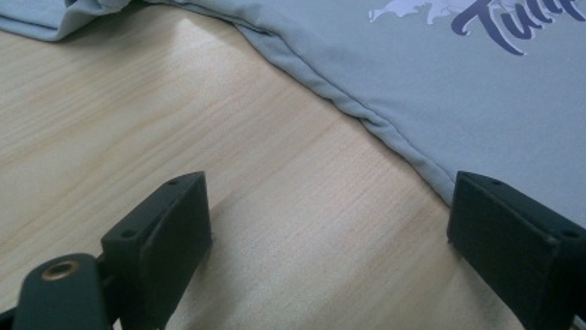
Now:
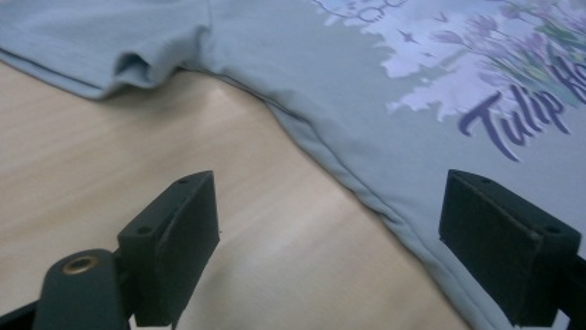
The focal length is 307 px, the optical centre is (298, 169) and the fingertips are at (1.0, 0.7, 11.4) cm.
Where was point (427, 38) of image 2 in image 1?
out of view
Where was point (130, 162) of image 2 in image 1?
[95, 98]
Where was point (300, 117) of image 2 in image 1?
[270, 32]
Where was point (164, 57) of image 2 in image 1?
out of view
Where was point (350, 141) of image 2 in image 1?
[325, 49]
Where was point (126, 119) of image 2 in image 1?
[90, 57]
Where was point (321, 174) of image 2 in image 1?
[296, 87]
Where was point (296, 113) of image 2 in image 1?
[265, 28]
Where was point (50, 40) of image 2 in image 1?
out of view
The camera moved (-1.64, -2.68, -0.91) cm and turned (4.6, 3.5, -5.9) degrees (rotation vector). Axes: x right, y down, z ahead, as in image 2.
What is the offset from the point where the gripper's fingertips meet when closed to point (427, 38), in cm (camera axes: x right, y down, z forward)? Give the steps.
In image 1: out of view, so can't triangulate
Depth ≈ 21.3 cm
Right of the camera = (x - centre x) * depth / focal length = (427 - 298) * 21.3 / 307 = 9.0 cm
Down from the camera = (y - centre y) * depth / focal length = (38 - 169) * 21.3 / 307 = -9.1 cm
From the fingertips = (right, down, depth) - fingertips = (9.0, -9.1, 21.3) - (1.0, 0.7, 11.4) = (8.0, -9.8, 9.9) cm
Between the fingers? no
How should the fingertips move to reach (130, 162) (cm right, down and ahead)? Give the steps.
In image 1: (95, 98)
Lens distortion: small
Corrected for the turn = (95, 98) rotated by (-4.6, -3.5, 5.9) degrees = (78, 99)
Disparity in y = 99 - 162 = -63 px
Pixels from centre = 99 - 169 = -70 px
Depth = (focal length * move down - pixels from centre * move ahead) / disparity = (307 * (-2.68) - (-70) * (-0.91)) / (-63) = (-822.76 - 63.7) / (-63) = -886.46 / (-63) = 14.1 cm
Right of the camera = (x - centre x) * depth / focal length = (130 - 298) * 14.1 / 307 = -7.7 cm
Down from the camera = (y - centre y) * depth / focal length = (162 - 169) * 14.1 / 307 = -0.3 cm
From the fingertips = (right, down, depth) - fingertips = (-7.7, -0.3, 14.1) - (1.0, 0.7, 11.4) = (-8.7, -1.0, 2.7) cm
Between the fingers? no
